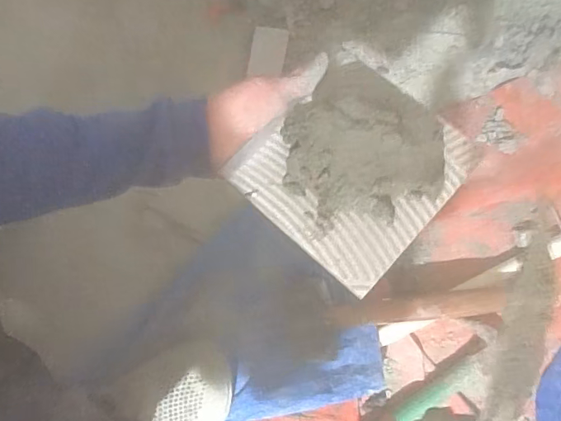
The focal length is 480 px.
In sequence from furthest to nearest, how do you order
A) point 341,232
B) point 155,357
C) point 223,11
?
point 223,11, point 155,357, point 341,232

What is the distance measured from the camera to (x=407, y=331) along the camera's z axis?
24.04 inches

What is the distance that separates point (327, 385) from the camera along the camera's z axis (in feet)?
1.864

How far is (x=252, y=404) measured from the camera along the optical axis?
57.4 centimetres

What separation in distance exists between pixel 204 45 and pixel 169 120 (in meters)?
0.339

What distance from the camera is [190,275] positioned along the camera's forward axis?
0.635m

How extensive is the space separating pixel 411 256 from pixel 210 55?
1.300 feet

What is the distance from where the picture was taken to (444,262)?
0.633 metres

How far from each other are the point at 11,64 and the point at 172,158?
42.0 cm

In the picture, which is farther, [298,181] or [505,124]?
[505,124]

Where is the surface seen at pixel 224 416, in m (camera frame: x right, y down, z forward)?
(-0.066, 0.244, 0.570)

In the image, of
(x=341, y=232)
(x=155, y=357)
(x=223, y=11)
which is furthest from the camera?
(x=223, y=11)

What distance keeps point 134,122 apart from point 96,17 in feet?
1.254

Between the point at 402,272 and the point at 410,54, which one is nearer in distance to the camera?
the point at 402,272

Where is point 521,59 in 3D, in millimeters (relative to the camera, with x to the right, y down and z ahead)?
(336, -210, 669)

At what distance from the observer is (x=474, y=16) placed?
2.238 feet

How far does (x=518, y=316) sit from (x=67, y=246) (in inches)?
22.03

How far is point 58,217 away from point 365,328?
1.390 feet

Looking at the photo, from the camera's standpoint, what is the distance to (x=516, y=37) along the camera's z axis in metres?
0.672

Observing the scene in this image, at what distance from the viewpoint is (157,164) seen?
0.405m

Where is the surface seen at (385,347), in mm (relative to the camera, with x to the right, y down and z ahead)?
(135, 176, 616)

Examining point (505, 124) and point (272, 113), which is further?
point (505, 124)

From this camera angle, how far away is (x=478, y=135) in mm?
653
